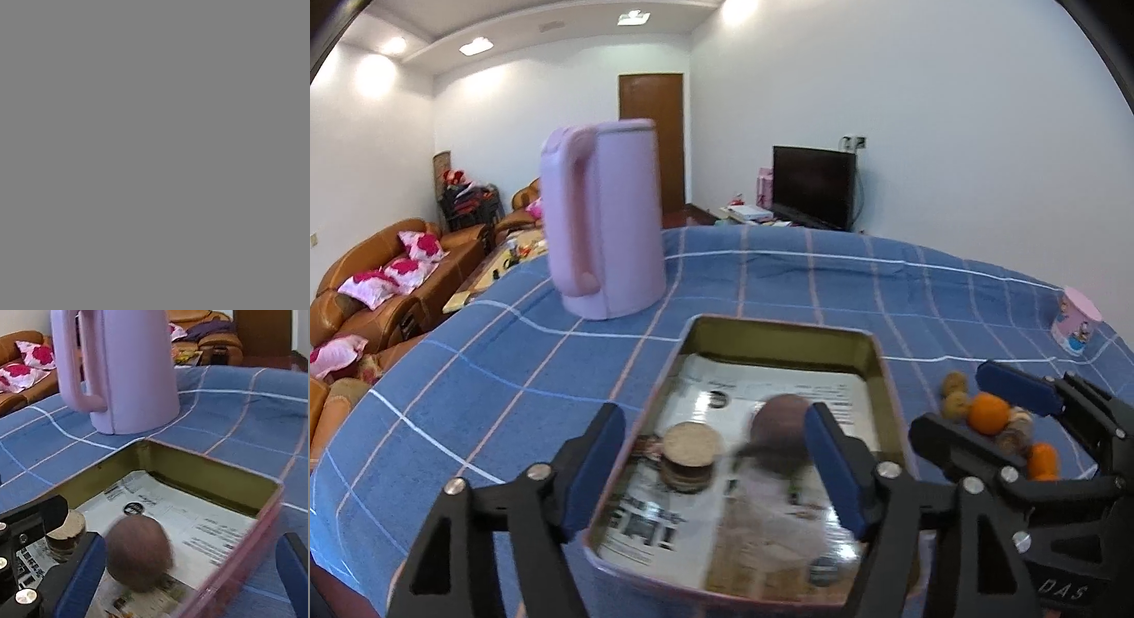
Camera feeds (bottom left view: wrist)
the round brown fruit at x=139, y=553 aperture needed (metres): 0.048
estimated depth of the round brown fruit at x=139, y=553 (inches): 6.7
